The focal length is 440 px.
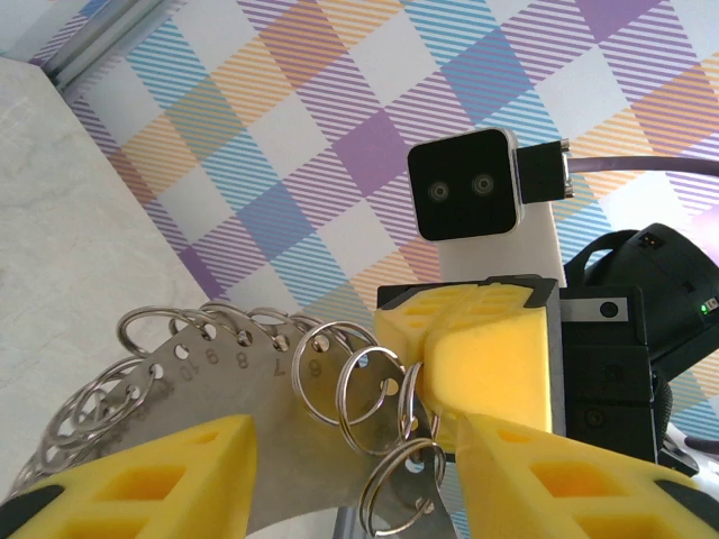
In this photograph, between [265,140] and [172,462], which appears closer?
[172,462]

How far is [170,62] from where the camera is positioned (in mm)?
614

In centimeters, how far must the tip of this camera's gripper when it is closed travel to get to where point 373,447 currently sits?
1.3

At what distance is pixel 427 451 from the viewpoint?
101 millimetres

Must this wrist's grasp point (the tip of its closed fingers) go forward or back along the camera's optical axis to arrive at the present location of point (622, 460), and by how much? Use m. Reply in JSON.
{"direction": "back", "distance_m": 0.024}

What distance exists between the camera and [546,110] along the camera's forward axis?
1.889 ft

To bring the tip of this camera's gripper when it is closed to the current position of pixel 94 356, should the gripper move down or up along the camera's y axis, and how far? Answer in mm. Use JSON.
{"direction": "down", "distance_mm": 43}

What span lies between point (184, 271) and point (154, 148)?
0.650 ft

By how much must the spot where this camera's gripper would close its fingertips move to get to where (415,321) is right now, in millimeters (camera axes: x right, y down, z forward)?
(16, -22, 24)

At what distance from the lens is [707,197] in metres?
0.580

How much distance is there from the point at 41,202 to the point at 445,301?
0.466m

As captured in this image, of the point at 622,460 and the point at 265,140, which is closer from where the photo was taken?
the point at 622,460

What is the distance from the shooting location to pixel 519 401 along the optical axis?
105mm

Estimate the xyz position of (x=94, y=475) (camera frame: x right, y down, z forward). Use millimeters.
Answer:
(-40, 32, 67)

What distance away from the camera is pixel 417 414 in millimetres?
103

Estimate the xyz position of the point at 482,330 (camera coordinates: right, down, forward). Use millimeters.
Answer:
(31, 14, 105)

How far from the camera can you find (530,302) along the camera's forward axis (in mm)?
119

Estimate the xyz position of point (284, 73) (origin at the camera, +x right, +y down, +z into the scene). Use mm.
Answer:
(-94, -271, 602)

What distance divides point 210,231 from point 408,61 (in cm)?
37.4

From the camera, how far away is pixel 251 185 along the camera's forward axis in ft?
2.121

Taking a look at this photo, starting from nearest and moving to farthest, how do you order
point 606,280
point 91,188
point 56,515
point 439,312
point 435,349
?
point 56,515 < point 435,349 < point 439,312 < point 606,280 < point 91,188

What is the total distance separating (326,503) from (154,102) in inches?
26.21

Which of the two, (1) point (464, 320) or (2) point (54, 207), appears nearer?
(1) point (464, 320)

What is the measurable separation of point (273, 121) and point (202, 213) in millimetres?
175

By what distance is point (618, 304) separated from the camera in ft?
0.524

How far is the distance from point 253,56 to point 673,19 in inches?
20.94

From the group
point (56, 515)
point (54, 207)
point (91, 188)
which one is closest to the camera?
point (56, 515)
